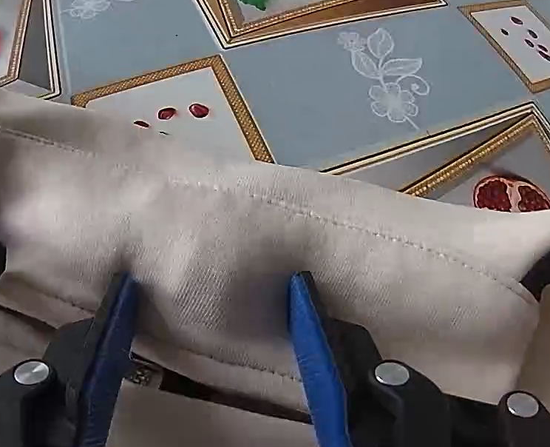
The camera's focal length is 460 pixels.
The image puts the spot at pixel column 319, row 286 at a depth of 12 cm.
In camera coordinates, the spot at pixel column 363, row 300 has a depth of 12 cm.
The camera sees the spot at pixel column 515, row 323 at a depth of 11 cm.
